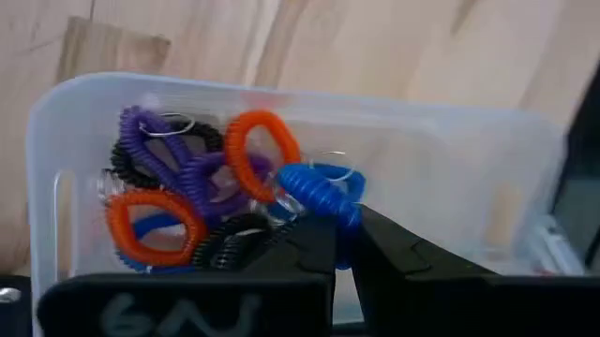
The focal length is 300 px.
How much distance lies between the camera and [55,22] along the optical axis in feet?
0.50

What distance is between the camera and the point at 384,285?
0.07 meters

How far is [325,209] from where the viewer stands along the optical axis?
0.09m

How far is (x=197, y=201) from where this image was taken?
0.519 ft

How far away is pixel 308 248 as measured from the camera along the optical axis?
0.07 meters

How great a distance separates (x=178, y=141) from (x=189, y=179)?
0.02 meters

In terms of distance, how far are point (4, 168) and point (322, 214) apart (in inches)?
6.82

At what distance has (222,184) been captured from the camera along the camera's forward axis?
165mm

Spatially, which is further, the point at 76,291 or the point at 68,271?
the point at 68,271

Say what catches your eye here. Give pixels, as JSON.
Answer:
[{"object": "tub", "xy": [450, 178]}, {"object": "blue coil ring", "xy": [319, 187]}]

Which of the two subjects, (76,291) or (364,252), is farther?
(364,252)

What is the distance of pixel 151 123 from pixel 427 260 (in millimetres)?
145

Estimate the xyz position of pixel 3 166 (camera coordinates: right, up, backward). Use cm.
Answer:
(-15.4, 0.3, -15.5)

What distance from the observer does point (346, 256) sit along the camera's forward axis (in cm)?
8.9

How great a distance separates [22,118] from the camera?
0.506 ft

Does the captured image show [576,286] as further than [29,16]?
No

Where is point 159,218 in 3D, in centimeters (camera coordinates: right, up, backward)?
(-8.0, -2.6, -16.9)
